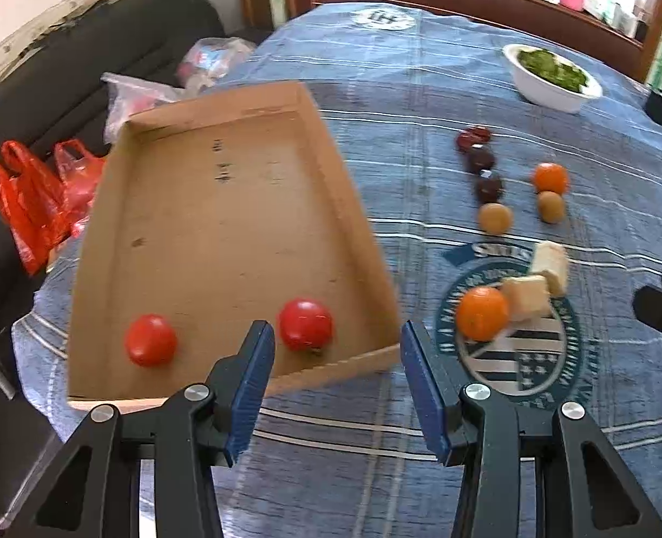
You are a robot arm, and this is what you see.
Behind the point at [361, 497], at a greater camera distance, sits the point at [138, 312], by 61 millimetres.
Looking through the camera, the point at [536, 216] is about 252 millimetres away.
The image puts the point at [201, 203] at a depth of 267 millimetres.
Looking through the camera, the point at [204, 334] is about 205 millimetres away.
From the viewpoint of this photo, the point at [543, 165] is 249 millimetres away.
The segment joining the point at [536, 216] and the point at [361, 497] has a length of 257 millimetres.
